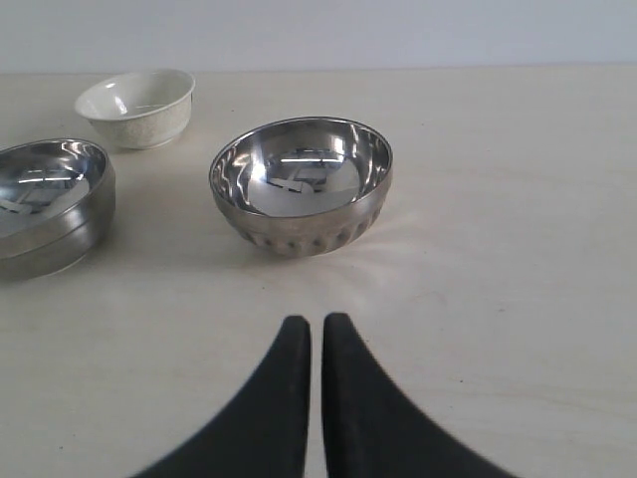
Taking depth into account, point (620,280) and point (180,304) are 30 cm apart.
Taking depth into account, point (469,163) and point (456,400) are 25 cm apart.
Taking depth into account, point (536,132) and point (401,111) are 14 cm apart.
